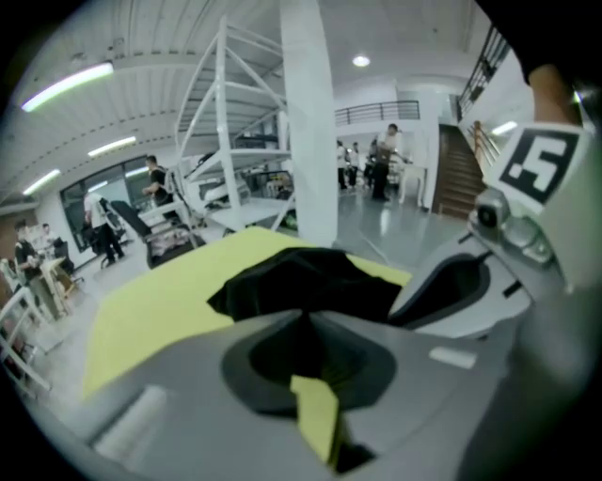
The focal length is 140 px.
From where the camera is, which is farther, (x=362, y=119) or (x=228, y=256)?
(x=362, y=119)

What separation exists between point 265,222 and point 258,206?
18.56 inches

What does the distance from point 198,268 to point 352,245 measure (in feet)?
3.536

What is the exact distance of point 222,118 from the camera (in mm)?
508

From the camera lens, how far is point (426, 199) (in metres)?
1.927

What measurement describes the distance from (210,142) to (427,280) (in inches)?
84.83

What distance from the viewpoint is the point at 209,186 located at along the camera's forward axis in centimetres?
394.9

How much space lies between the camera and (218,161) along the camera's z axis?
25.72 inches

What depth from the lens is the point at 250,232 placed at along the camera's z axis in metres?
0.511

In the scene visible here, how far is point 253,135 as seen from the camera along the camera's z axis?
208.90 inches

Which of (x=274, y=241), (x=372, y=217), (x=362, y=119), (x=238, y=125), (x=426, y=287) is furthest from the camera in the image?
(x=362, y=119)

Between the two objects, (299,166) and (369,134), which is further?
(369,134)

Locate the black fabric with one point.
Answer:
(301, 282)

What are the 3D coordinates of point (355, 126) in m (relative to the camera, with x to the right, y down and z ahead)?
(2.239, -4.878, 4.784)

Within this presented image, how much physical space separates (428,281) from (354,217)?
179.0 cm

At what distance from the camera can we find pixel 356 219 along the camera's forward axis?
169.4 centimetres

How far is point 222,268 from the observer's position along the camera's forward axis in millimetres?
332

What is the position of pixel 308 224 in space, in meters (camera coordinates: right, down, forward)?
(0.051, -0.126, 1.018)
